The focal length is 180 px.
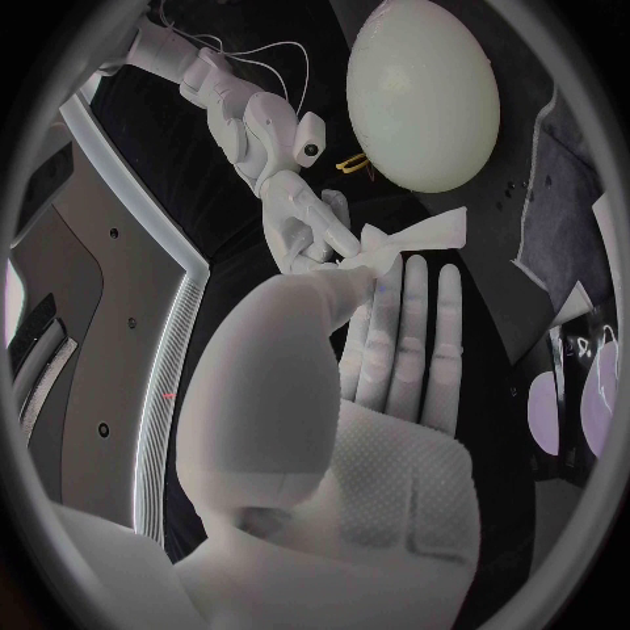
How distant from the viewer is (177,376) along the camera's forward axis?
3.219 feet

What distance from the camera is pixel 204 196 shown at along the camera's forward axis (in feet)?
3.428

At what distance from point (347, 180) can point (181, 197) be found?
122.4 centimetres

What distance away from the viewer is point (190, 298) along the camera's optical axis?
1198mm

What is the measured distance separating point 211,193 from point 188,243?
1.471 ft

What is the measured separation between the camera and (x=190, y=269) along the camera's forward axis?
4.054 ft

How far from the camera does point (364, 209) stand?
86.1 centimetres

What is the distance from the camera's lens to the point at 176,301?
1081mm

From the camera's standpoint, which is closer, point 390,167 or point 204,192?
point 390,167

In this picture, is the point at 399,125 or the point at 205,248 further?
the point at 205,248

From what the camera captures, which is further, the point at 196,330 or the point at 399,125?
the point at 196,330

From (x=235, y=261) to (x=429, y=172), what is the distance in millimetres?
1350

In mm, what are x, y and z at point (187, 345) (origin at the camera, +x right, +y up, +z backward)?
(-953, -174, -1093)

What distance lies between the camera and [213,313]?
1111mm

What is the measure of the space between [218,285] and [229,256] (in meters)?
0.233

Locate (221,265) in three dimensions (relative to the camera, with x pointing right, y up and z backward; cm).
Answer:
(-80.8, 33.9, -134.8)

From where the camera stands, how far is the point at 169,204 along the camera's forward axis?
1046mm

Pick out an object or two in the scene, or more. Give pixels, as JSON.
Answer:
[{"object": "mask", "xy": [423, 236]}, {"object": "balloon", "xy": [423, 92]}, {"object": "packet", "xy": [578, 395]}]
